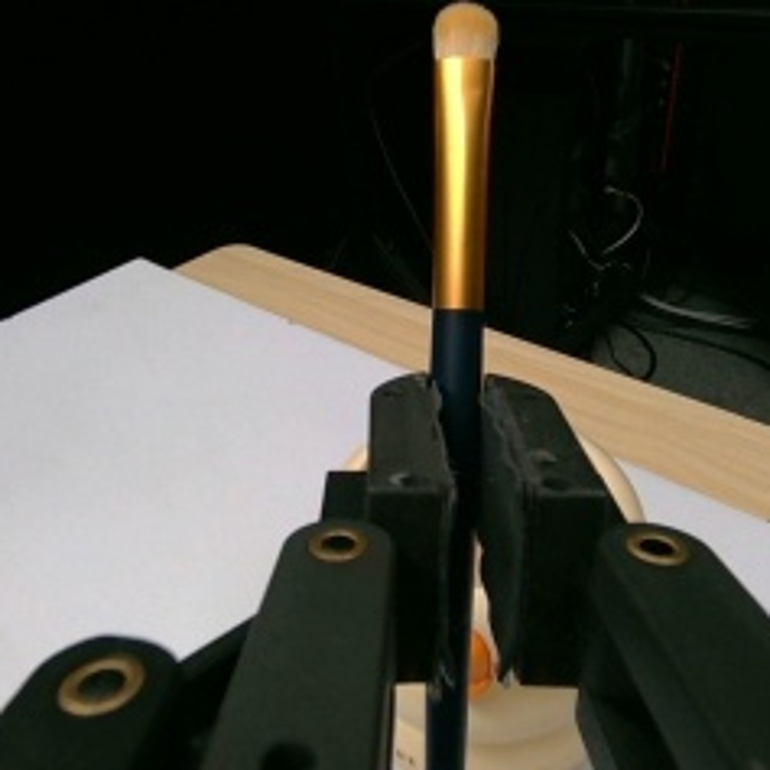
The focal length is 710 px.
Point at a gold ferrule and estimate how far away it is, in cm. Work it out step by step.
Location: (459, 73)
Edge pixels: (461, 306), (464, 59)
Size in pixels = √((464 - 461)² + (306 - 59)²) = 247 px
Real size ≈ 2.8 cm
Depth = focal length · real size / size in pixels = 710 · 2.8 / 247 = 8.0 cm
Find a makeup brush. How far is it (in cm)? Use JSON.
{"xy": [466, 24], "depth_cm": 8.0}
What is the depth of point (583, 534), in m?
0.071
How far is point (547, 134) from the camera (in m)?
1.337
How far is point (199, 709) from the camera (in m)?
0.060
